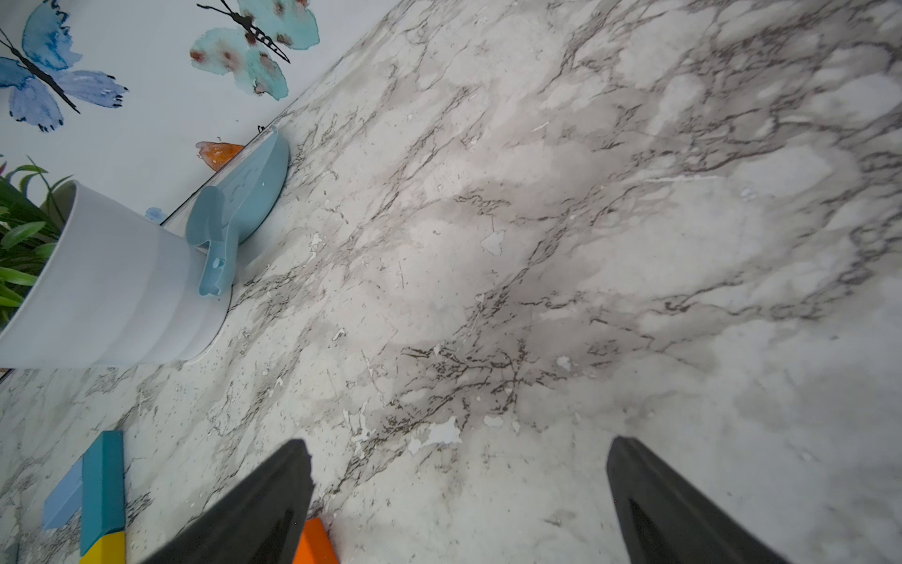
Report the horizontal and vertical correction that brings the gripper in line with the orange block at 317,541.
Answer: left by 76 mm, down by 112 mm
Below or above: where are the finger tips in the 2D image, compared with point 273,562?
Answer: above
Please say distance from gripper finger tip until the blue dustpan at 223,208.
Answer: roughly 403 mm
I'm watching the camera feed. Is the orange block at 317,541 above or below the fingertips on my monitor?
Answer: below
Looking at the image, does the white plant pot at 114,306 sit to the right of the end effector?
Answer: nope
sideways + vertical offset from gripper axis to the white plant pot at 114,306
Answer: left by 239 mm, down by 26 mm
